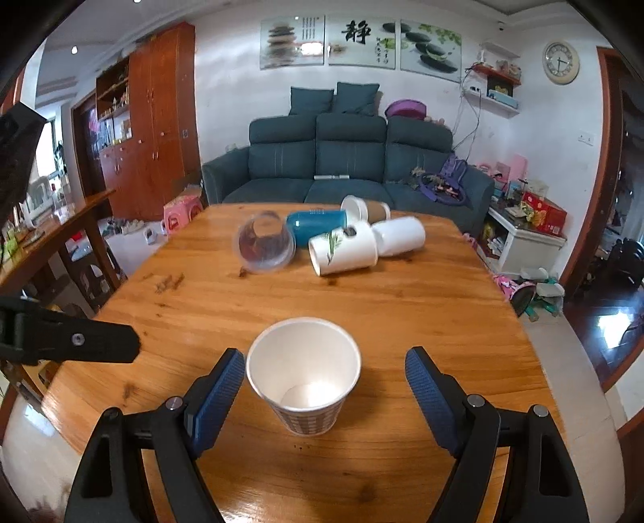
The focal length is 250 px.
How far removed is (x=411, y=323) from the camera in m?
0.286

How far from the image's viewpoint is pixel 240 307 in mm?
301

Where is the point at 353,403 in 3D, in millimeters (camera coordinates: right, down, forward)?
(25, 107, 205)

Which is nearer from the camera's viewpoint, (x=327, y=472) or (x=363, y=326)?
(x=327, y=472)

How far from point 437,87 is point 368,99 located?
25.90 inches

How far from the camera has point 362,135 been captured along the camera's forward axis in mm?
1674

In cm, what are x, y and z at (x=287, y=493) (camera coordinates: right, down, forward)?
(-2.9, 15.9, 13.7)

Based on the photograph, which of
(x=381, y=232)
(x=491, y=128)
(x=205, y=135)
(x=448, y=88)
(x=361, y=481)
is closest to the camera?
(x=361, y=481)

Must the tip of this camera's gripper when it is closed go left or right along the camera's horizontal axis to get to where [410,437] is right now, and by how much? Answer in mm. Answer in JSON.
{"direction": "right", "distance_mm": 71}

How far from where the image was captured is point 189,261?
0.385m

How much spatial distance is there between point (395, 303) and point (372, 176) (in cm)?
175.8

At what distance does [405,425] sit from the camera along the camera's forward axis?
18.5cm

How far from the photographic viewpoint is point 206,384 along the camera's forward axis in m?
0.082

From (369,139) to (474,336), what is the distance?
1.876 meters

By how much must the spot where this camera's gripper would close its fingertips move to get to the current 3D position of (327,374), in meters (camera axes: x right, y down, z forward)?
(0.000, 0.038, 0.067)

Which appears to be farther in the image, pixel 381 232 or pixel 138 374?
pixel 381 232

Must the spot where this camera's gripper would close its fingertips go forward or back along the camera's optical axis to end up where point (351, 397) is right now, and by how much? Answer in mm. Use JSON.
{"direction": "forward", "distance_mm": 81}

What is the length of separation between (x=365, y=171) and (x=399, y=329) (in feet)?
5.903

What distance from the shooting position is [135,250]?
175.4 centimetres

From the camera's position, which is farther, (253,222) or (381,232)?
(381,232)

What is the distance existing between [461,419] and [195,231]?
1.825 ft

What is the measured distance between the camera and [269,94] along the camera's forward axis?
1.658m

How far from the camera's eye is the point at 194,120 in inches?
69.33

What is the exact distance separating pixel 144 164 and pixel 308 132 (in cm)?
169.9

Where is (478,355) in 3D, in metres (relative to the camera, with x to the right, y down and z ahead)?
(0.177, 0.082, 0.243)

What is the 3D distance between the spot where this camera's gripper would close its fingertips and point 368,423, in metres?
0.109

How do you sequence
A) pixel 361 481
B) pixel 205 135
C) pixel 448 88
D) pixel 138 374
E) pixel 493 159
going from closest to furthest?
pixel 361 481
pixel 138 374
pixel 448 88
pixel 493 159
pixel 205 135
